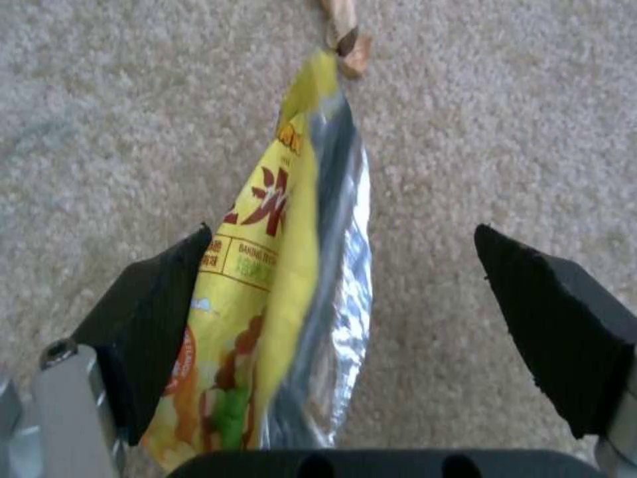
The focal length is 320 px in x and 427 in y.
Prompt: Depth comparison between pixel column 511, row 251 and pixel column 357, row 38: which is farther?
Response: pixel column 357, row 38

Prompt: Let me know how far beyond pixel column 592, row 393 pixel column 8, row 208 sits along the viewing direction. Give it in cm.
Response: 4.2

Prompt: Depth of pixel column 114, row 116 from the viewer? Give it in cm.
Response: 13.2

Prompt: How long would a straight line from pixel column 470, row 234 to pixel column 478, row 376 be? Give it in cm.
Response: 4.4

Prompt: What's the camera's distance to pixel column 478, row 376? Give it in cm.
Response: 12.1

